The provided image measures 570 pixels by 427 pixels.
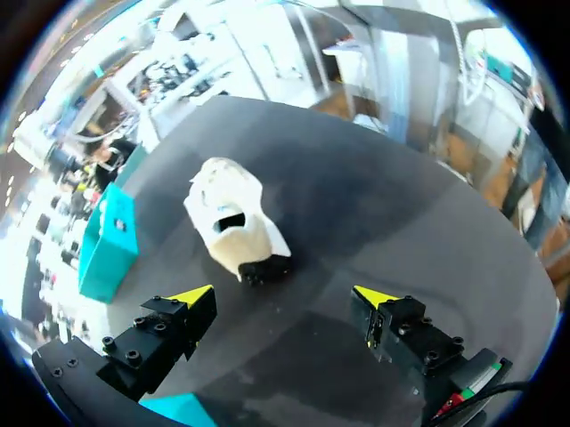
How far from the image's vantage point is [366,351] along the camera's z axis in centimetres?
18.3

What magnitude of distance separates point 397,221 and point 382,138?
0.624ft

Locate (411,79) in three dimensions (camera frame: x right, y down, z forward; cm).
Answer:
(37.8, -40.8, 34.3)

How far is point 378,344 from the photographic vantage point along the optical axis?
63mm

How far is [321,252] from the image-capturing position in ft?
0.893

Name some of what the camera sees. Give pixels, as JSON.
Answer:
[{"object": "shoe", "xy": [233, 222]}]

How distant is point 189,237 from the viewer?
15.02 inches

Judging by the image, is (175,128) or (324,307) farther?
(175,128)

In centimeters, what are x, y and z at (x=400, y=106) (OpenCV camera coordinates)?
(39.0, -37.3, 46.0)

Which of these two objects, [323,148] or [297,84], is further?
[297,84]

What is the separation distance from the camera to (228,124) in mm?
570

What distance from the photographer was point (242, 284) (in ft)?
0.950

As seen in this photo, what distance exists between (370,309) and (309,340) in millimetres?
183

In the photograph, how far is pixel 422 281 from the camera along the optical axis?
0.650 feet

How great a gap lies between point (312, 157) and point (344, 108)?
1.579m

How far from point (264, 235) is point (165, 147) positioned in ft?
2.663

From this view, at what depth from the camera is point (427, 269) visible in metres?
0.202
